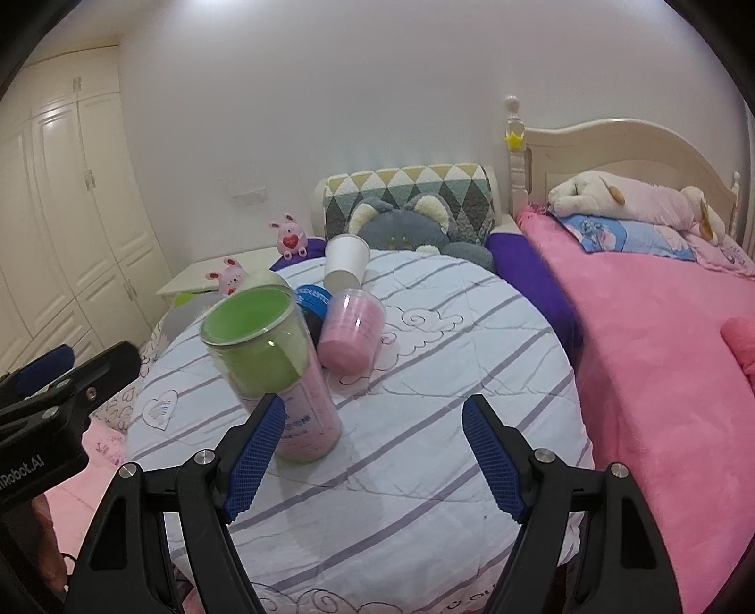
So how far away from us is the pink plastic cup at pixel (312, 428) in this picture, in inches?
7.8 in
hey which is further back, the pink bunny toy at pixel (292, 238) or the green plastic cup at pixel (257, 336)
the pink bunny toy
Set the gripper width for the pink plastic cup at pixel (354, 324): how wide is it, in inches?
2.3 in
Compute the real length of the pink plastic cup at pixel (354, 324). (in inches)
3.5 in
